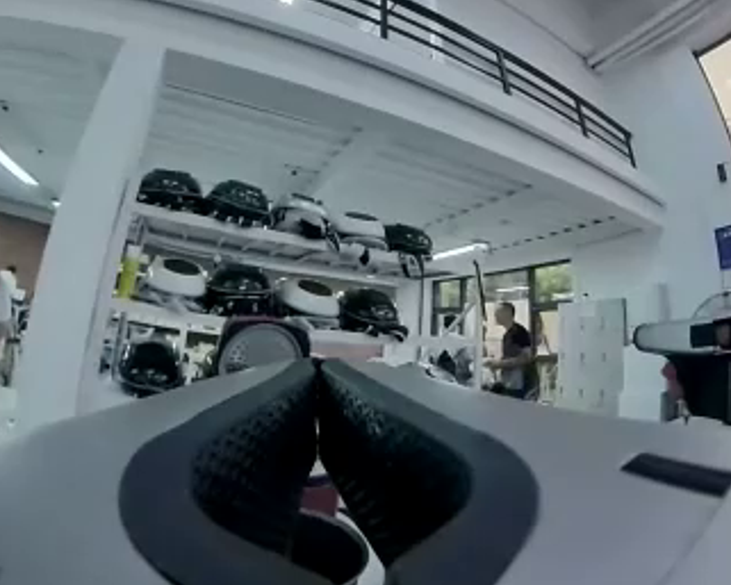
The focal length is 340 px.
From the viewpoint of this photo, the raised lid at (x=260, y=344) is 0.95 metres away.
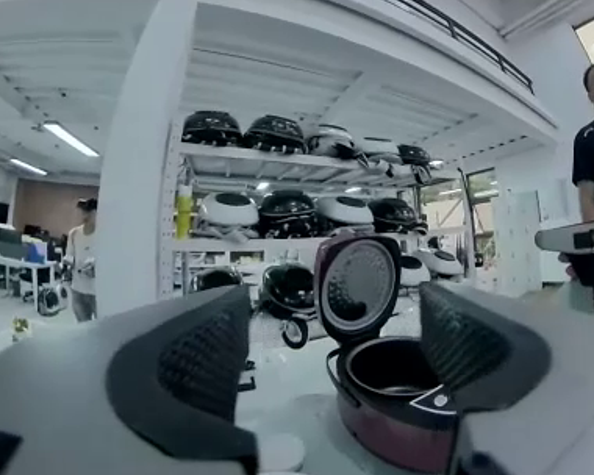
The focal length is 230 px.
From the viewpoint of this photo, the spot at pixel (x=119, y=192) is 0.84 metres away.
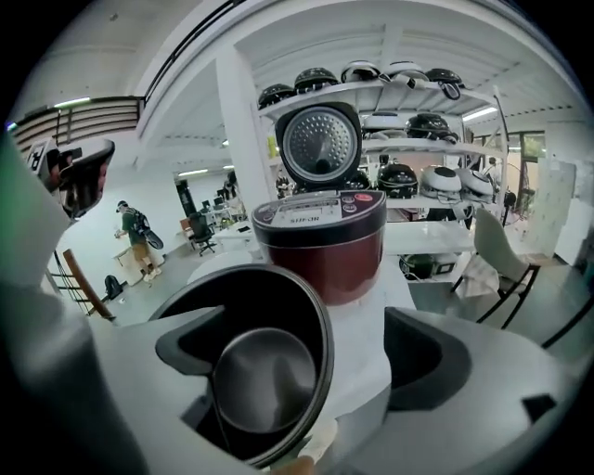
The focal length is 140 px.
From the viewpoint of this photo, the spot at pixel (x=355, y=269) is 0.18 metres away.
